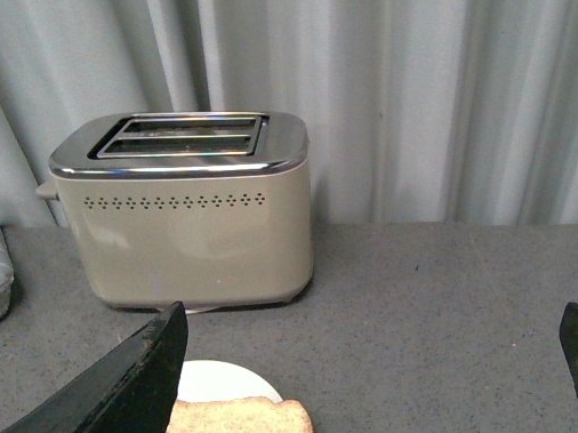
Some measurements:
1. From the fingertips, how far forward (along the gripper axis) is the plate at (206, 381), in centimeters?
approximately 21 cm
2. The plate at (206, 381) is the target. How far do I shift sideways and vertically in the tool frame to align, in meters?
left by 0.12 m, down by 0.28 m
